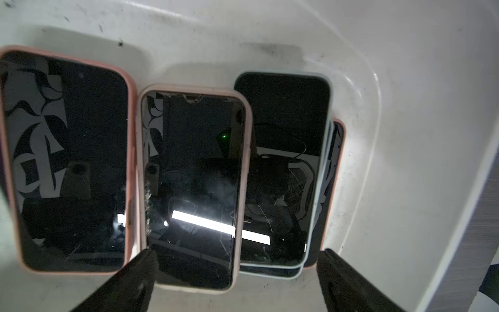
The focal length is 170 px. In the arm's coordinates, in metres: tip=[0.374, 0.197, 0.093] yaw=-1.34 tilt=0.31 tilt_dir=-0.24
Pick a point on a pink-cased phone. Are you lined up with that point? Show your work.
Pink-cased phone: pixel (130, 186)
Going straight down, the gripper lands at: (237, 215)
Gap right in the picture ≈ -0.078 m
Gap up in the picture ≈ 0.022 m
Picture right, in the arm's axes = (cos(yaw), sin(yaw)) = (cos(-1.34), sin(-1.34)) = (0.229, -0.973)
Picture up, in the arm's axes = (-sin(yaw), cos(yaw)) = (0.973, 0.229)
Move = gap right · picture right + gap up · picture up = -0.078 · (0.229, -0.973) + 0.022 · (0.973, 0.229) = (0.004, 0.081) m
Target = tip + move = (0.374, 0.197) + (0.004, 0.081) = (0.378, 0.278) m
Length of the move = √(0.004² + 0.081²) = 0.081 m
Lined up (within 0.02 m)? 0.081 ≥ 0.02, so no
